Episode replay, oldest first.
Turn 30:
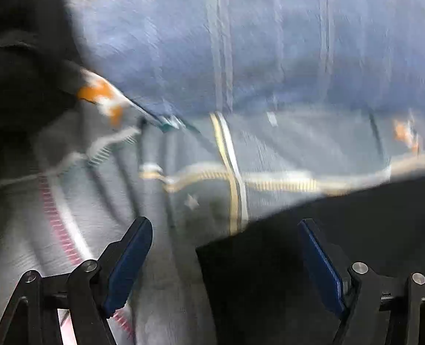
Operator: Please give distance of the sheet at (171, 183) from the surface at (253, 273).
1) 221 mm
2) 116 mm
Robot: 2
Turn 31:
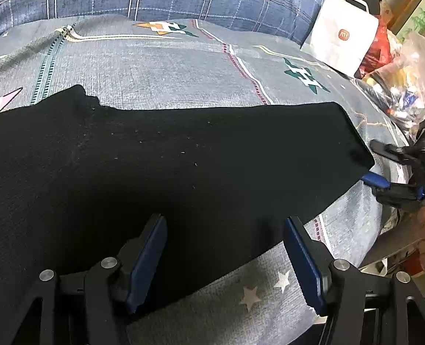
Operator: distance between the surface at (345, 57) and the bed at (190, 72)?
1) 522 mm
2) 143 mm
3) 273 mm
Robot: 1
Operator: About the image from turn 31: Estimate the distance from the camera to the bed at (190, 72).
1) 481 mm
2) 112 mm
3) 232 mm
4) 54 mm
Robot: 3
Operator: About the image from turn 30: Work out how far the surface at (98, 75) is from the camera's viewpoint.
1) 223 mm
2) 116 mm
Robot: 1
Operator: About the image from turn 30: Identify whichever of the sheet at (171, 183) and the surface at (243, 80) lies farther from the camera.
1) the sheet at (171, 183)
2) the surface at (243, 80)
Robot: 2
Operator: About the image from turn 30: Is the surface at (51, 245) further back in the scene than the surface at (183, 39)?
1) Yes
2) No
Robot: 2
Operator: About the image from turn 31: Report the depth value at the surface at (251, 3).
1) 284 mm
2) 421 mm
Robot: 2
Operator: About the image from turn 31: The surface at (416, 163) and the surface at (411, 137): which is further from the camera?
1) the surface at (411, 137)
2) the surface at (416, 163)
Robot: 1
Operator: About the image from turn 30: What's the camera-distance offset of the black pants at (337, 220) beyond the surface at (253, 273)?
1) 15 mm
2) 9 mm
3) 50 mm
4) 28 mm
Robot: 4
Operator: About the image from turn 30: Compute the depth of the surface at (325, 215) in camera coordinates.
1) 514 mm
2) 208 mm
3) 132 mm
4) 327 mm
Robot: 2
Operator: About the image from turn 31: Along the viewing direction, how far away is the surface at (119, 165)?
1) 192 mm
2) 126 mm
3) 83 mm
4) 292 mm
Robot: 2
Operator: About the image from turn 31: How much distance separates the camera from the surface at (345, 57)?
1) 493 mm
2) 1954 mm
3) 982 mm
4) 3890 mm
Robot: 1
